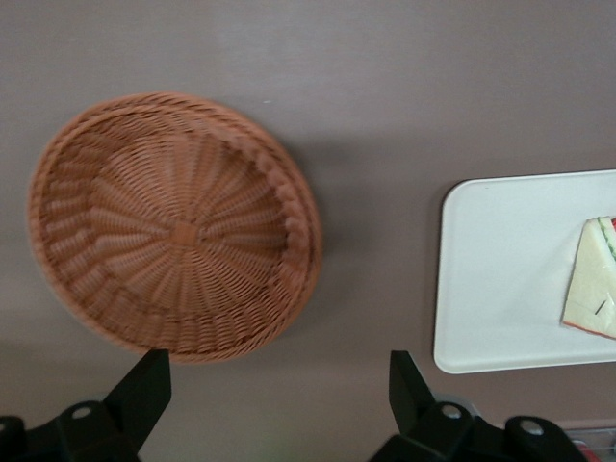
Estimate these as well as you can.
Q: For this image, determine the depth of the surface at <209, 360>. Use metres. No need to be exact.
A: Around 0.43m.
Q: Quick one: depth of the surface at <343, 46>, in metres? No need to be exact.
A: Roughly 0.37m.
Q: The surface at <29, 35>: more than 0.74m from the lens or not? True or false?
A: false
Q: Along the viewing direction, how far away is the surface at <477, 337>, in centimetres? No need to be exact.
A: Approximately 49cm.
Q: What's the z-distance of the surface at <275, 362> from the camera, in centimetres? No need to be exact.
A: 50cm or so.
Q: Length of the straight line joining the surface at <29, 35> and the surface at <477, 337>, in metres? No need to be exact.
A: Best guess: 0.60m.
